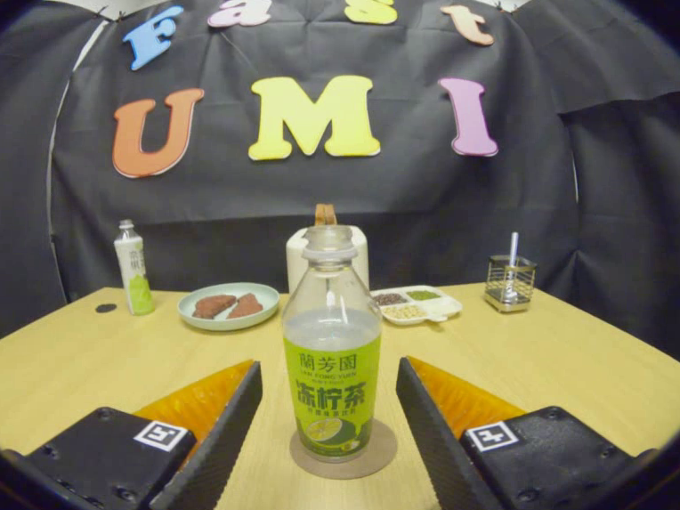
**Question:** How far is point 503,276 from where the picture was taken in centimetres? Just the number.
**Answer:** 49.0

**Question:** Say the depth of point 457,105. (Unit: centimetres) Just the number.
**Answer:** 69.0

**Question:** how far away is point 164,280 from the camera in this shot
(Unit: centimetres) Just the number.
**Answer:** 68.9

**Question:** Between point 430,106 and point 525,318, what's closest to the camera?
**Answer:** point 525,318

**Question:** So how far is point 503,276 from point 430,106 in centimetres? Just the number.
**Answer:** 57.5

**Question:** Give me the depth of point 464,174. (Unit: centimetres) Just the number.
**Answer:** 72.0

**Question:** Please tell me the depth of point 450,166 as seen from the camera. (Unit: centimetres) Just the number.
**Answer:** 71.5

